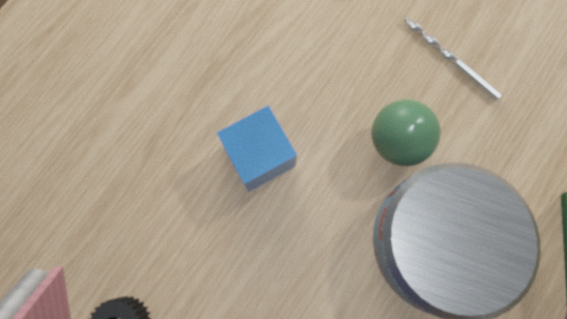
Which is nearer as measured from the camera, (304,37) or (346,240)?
(346,240)

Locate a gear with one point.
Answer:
[125, 312]

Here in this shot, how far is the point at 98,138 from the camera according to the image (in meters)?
0.297

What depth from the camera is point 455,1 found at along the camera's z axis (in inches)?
12.53

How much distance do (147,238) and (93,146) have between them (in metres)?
0.069

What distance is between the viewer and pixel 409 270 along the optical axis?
0.247 meters

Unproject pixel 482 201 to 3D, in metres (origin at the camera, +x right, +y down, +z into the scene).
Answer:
(0.107, 0.023, 0.255)

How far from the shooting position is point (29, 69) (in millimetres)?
306

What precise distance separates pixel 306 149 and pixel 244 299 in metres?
0.098

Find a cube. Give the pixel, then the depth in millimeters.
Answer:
(258, 148), 262 millimeters

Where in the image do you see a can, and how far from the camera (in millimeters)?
(457, 242), 250 millimeters

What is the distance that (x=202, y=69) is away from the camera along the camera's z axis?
1.006ft

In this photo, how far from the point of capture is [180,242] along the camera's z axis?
11.16 inches

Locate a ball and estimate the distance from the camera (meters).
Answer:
[405,133], 0.259 meters

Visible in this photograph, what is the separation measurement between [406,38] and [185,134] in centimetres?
15.9

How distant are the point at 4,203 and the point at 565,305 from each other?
341 millimetres

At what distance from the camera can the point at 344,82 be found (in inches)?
12.03

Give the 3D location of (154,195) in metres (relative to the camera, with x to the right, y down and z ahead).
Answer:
(-0.079, 0.022, 0.289)

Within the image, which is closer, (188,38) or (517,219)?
(517,219)

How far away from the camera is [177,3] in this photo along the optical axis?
317 mm
